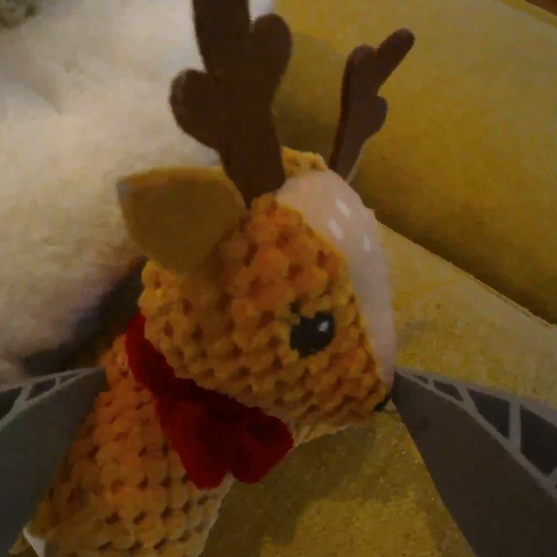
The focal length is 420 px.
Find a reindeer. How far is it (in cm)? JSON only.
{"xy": [255, 351], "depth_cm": 8.6}
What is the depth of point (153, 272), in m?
0.093
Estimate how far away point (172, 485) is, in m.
0.101
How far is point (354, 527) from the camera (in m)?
0.150
